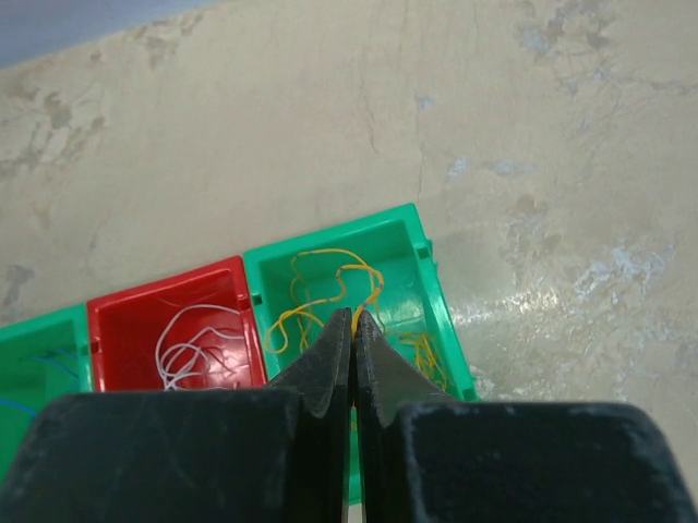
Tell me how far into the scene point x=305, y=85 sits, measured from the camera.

40.2 centimeters

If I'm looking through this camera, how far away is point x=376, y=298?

34.5 centimeters

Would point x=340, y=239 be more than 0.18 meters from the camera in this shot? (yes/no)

yes

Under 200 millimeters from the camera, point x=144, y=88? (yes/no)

no

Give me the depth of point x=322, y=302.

35.0 centimeters

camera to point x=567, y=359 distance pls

31.6 centimeters

